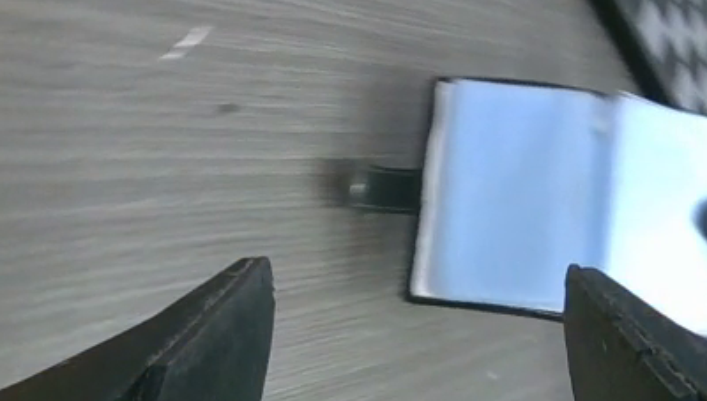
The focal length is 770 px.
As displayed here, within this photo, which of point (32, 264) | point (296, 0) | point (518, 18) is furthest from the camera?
point (518, 18)

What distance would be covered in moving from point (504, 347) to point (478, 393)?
34 millimetres

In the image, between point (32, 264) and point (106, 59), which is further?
point (106, 59)

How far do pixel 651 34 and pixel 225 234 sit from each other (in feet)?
1.321

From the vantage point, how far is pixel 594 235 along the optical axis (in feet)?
1.029

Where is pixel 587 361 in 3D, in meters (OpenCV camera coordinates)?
(0.038, 0.026, 0.120)

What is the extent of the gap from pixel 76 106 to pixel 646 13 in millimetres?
442

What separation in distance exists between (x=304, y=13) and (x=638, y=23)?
1.035ft

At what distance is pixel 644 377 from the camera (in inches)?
3.51

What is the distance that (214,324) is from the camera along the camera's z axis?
0.362ft

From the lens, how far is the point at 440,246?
323mm

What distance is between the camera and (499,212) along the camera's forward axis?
32.1 centimetres

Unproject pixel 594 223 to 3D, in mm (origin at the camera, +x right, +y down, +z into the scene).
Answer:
(102, 10, 315)

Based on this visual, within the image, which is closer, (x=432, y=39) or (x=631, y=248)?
(x=631, y=248)

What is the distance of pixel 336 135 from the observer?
13.61 inches

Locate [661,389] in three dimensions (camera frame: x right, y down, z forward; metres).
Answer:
(0.035, 0.021, 0.083)

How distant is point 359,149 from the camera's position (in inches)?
13.96

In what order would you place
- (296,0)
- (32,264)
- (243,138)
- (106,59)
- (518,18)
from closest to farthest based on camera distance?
(32,264) < (106,59) < (243,138) < (296,0) < (518,18)

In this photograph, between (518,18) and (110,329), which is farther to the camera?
(518,18)

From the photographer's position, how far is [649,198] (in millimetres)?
318

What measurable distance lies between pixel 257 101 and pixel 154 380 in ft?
0.770

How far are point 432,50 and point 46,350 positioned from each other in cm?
24.1

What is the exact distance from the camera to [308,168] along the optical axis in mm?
331
